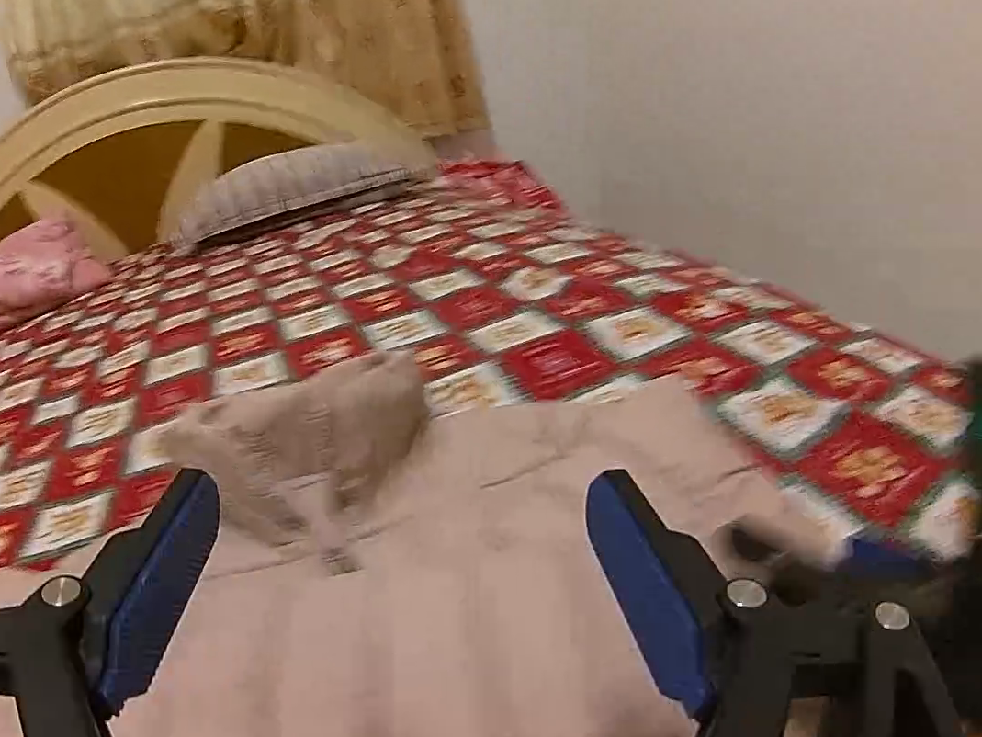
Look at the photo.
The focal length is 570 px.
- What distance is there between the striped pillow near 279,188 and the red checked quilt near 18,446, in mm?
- 868 mm
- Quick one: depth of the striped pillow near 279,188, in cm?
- 126.3 cm
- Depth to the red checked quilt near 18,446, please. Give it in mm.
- 537 mm
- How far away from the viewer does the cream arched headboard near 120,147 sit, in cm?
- 139.8 cm
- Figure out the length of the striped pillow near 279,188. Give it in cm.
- 52.5 cm
